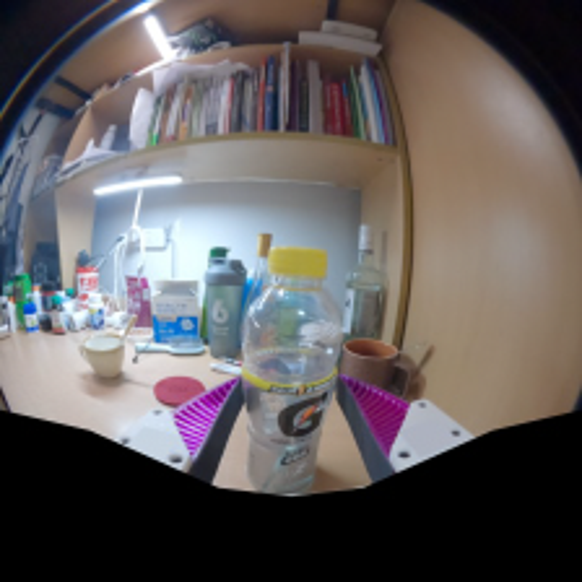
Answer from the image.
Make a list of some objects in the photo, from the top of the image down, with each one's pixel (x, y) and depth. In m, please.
- book: [336, 100]; 0.388 m
- book: [328, 118]; 0.399 m
- gray shaker bottle: [224, 279]; 0.462 m
- clear glass bottle: [365, 287]; 0.452 m
- brown ceramic mug: [367, 359]; 0.333 m
- red round coaster: [172, 391]; 0.317 m

